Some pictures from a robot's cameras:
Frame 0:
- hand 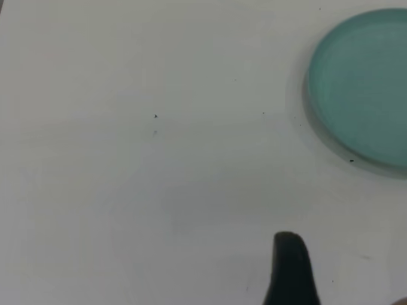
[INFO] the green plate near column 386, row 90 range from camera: 49.5 cm
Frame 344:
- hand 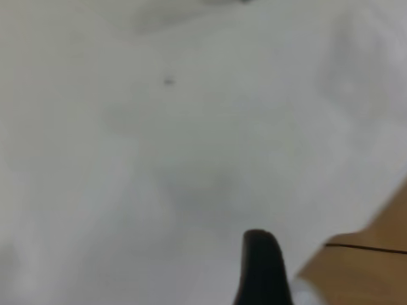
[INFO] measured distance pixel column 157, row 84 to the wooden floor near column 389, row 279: 148.8 cm
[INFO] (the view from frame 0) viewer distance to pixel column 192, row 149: 48.6 cm
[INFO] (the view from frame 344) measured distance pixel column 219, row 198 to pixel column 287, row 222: 9.0 cm
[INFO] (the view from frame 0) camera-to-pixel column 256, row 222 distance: 44.1 cm
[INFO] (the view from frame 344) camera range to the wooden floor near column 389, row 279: 174.6 cm
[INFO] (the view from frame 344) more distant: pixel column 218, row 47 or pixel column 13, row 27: Pixel column 218, row 47
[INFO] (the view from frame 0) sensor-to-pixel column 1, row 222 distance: 46.8 cm
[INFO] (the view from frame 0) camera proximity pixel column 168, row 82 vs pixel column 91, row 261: Pixel column 91, row 261
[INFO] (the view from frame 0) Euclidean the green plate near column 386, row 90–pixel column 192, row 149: 21.7 cm
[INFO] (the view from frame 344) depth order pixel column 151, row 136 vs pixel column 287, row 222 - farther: Pixel column 287, row 222
